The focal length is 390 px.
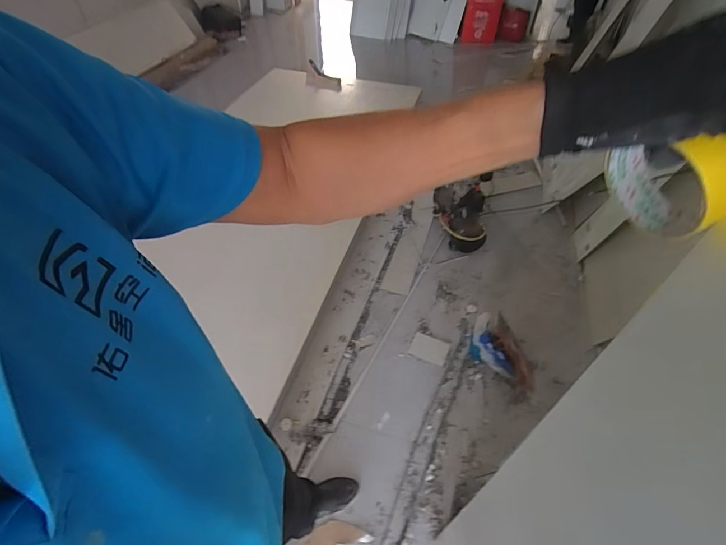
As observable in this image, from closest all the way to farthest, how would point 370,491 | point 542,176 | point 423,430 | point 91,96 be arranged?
1. point 91,96
2. point 370,491
3. point 423,430
4. point 542,176

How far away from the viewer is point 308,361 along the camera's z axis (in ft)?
5.142

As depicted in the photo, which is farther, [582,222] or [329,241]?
[582,222]

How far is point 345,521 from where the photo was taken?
1.205 meters

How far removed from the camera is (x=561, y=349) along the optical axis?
1.590 meters

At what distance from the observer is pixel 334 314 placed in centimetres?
177.6

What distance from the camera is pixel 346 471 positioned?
1314 millimetres

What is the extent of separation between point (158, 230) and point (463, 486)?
131.4cm

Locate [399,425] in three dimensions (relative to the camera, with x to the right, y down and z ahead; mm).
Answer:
(131, 557, 1423)

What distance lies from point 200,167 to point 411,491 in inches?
51.06

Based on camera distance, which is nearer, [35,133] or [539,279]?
[35,133]

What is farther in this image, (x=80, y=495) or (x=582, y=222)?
(x=582, y=222)

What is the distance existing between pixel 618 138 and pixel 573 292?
5.823 feet

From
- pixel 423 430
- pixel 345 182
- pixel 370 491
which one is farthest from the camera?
pixel 423 430

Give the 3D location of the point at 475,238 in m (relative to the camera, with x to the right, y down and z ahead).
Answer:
(0.529, -0.161, 1.833)

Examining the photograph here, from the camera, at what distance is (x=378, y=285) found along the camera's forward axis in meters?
1.941

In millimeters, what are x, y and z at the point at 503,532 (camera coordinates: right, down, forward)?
(393, 728, 1097)

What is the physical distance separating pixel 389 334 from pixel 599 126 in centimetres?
153.2

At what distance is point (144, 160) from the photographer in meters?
0.238

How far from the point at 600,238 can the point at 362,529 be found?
5.385 ft

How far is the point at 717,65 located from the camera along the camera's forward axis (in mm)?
206

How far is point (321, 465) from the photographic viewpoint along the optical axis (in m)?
1.320

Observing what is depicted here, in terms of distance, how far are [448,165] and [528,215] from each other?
2031mm
